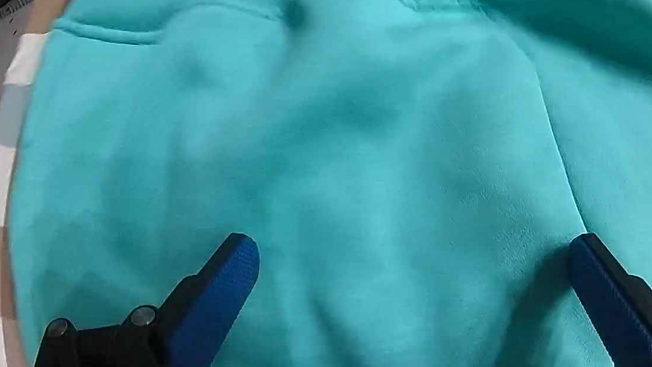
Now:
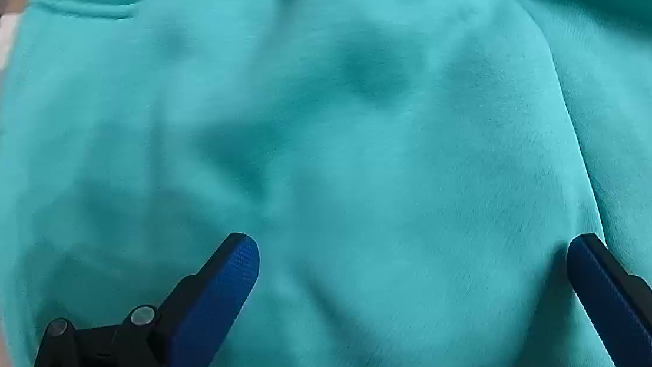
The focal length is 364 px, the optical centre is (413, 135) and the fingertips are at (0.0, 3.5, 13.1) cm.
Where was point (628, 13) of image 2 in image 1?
[621, 52]
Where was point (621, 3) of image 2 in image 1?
[614, 42]
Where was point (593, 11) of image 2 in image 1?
[587, 49]
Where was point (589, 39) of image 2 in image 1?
[581, 75]
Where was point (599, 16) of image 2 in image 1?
[593, 54]
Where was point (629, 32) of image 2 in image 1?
[622, 70]
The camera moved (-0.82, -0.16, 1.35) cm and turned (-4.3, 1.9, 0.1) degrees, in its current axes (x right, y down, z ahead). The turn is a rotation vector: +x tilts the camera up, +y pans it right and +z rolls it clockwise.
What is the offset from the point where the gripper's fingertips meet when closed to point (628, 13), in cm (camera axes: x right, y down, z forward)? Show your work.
In image 1: (621, 52)
Lens distortion: too large to triangulate
Depth ≈ 14.4 cm
Right of the camera ≈ 10.2 cm
Down from the camera ≈ -5.8 cm
Offset = (right, down, depth) - fingertips = (10.2, -5.8, 14.4) - (0.0, 3.5, 13.1) = (10.2, -9.3, 1.3) cm
If I closed now, would that point be between the fingertips? no
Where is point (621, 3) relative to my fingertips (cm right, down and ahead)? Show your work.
In image 1: (614, 42)
Lens distortion: too large to triangulate
Depth ≈ 14.2 cm
Right of the camera ≈ 9.7 cm
Down from the camera ≈ -6.2 cm
Offset = (right, down, depth) - fingertips = (9.7, -6.2, 14.2) - (0.0, 3.5, 13.1) = (9.7, -9.7, 1.1) cm
If I closed now, would that point be between the fingertips? no
